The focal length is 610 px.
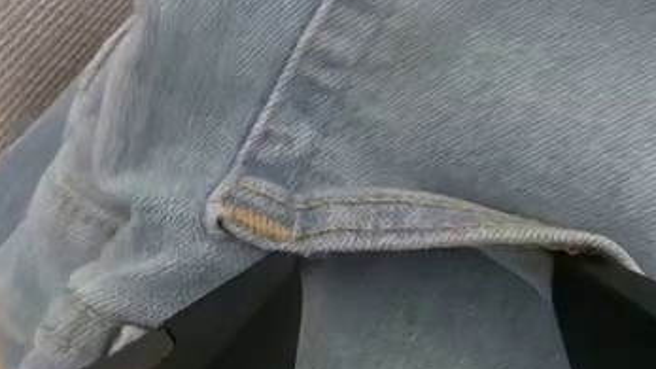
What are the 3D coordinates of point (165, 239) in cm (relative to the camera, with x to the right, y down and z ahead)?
(-3.1, 1.0, 11.9)

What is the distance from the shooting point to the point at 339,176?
0.113 m

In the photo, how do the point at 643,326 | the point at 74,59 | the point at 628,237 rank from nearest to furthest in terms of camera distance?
the point at 643,326 < the point at 628,237 < the point at 74,59

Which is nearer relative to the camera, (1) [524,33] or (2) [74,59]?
(1) [524,33]

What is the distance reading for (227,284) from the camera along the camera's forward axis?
0.298 feet

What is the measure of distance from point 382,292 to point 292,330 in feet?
0.084

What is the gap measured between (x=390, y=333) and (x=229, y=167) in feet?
0.144

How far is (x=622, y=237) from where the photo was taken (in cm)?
10.1

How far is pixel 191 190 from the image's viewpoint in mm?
118

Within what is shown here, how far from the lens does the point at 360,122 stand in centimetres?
11.2

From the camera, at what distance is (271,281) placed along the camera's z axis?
94 millimetres

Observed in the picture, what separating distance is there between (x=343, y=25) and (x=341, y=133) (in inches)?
0.76

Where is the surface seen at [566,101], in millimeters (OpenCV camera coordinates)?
(41, -14, 103)

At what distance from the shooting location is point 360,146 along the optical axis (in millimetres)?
112

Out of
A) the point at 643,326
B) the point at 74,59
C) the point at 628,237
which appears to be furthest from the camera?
the point at 74,59

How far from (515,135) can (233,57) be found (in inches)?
2.09

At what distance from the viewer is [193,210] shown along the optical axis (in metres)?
0.117

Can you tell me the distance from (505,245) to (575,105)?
2.7cm

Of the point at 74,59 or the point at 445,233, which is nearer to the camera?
the point at 445,233

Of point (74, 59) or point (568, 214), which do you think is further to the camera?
point (74, 59)

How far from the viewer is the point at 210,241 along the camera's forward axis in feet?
0.380

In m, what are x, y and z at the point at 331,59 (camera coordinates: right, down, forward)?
(0.001, -0.023, 0.111)

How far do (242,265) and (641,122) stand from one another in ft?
0.246
